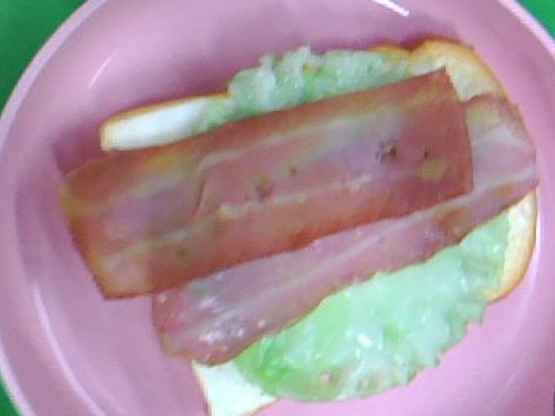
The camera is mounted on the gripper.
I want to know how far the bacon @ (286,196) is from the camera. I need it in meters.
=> Around 0.228 meters.
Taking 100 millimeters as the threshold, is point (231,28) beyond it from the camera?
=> yes
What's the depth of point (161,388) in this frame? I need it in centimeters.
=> Around 25.1 centimeters.
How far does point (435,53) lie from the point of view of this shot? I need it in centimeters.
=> Close to 23.8 centimeters.
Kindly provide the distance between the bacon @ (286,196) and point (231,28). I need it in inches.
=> Approximately 2.4 inches.
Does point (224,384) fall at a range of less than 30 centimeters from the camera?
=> yes
